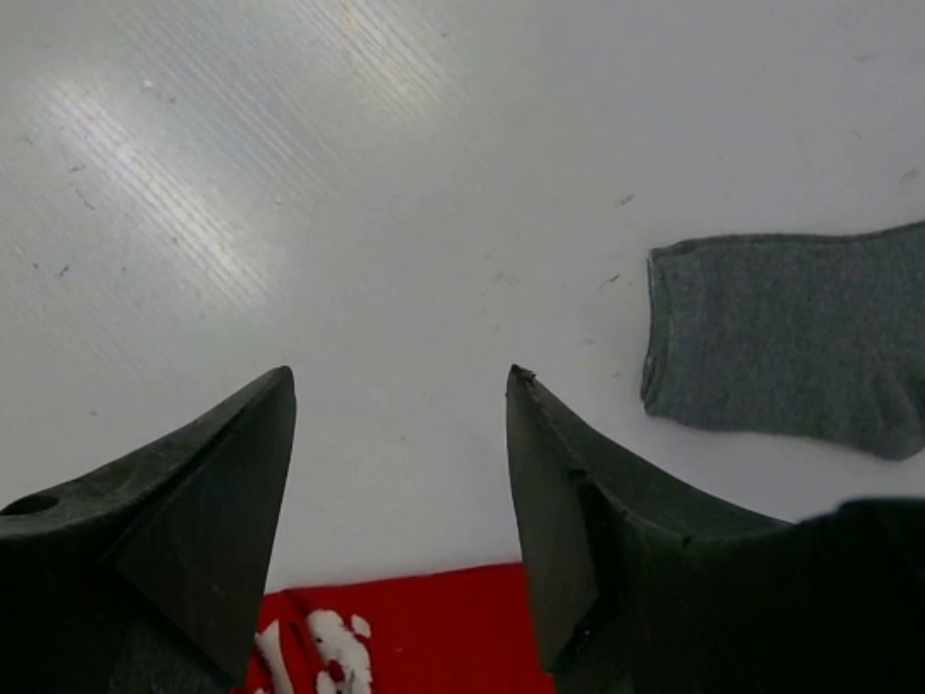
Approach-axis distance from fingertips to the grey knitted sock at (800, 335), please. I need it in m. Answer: 0.094
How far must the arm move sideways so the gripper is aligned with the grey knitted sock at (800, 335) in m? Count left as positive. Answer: -0.169
